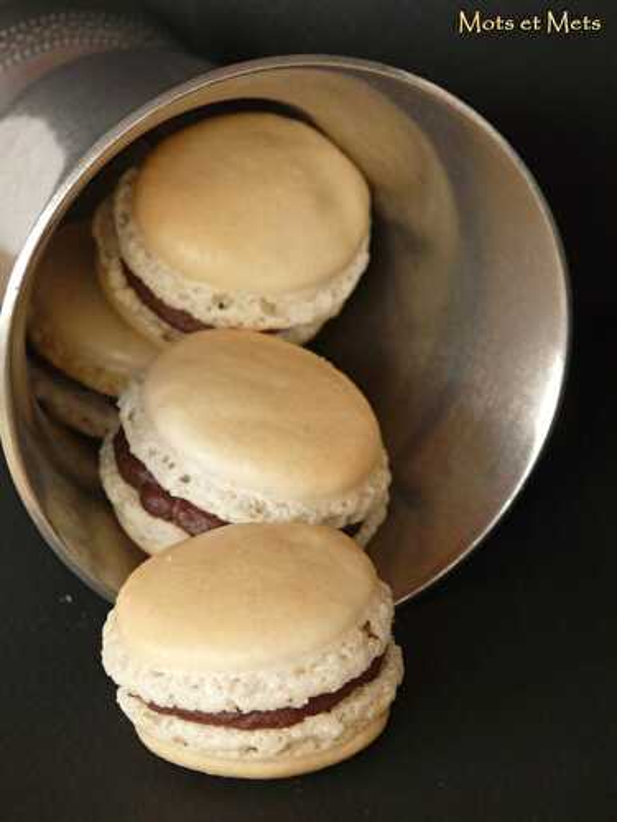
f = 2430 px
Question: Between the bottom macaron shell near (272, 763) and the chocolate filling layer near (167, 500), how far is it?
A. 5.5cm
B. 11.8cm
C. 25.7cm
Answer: A. 5.5cm

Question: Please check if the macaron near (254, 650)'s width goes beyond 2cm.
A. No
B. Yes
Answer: B. Yes

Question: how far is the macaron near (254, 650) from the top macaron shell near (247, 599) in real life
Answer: 0.9cm

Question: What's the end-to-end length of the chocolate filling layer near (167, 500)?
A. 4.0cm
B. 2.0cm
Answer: A. 4.0cm

